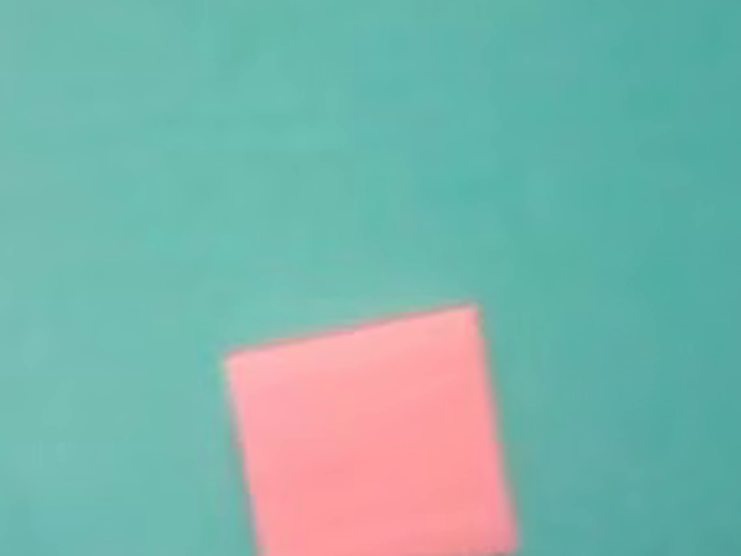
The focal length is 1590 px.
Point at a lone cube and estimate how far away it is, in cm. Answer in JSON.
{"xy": [365, 456], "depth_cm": 18.5}
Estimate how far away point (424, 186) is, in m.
0.211
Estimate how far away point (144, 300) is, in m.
0.211
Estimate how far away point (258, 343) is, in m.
0.210
